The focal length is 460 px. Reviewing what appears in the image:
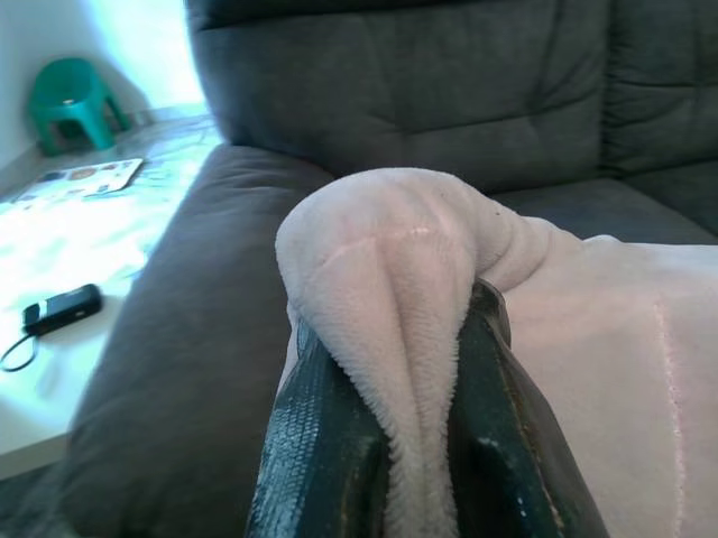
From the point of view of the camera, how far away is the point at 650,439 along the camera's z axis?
3.37 inches

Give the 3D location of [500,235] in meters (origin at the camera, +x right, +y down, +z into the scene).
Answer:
(0.033, -0.007, 0.107)

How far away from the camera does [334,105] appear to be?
2.476 ft

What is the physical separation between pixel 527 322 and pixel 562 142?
0.813m

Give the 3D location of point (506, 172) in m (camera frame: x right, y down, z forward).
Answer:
(0.256, -0.165, 0.803)

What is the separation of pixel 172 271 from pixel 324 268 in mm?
432

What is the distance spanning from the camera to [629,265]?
118 millimetres

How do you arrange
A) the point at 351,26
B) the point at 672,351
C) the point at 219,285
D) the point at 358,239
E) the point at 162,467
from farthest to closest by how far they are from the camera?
the point at 351,26 > the point at 219,285 > the point at 162,467 > the point at 672,351 > the point at 358,239

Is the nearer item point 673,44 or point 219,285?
point 219,285

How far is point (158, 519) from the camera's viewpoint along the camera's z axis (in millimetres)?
300

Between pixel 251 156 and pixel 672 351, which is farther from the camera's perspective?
pixel 251 156

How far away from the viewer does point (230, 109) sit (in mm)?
772

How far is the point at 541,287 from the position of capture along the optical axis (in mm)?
114

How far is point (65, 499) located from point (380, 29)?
2.436 ft

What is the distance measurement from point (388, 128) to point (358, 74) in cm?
10.0

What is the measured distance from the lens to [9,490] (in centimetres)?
90.5

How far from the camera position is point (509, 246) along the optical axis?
0.109 metres

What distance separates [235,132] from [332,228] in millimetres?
787

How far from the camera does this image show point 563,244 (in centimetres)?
12.3

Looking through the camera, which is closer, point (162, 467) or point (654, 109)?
point (162, 467)

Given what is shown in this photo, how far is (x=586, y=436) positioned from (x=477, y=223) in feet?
0.154

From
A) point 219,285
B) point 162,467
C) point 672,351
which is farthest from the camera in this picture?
point 219,285

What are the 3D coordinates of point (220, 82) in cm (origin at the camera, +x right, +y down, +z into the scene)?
(-24.0, -30.8, 76.2)
